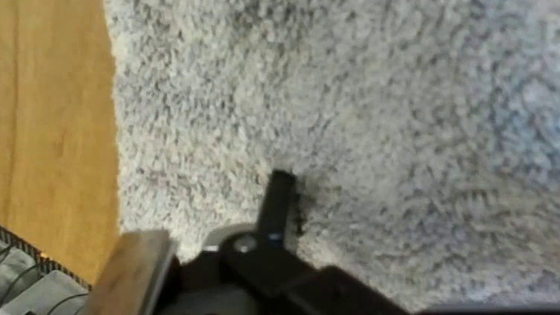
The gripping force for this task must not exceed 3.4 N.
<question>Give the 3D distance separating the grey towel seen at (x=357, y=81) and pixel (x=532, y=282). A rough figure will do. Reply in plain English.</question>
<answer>Best guess: 7 cm.</answer>
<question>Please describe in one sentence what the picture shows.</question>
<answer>A black gripper is positioned over a fluffy grey textile lying on a brown, wood-like surface, with cables visible in the lower left corner.</answer>
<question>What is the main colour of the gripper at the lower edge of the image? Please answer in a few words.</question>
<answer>Mainly black</answer>
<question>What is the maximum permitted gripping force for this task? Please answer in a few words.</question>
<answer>3.4 N</answer>
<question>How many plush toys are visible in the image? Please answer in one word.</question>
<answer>Zero</answer>
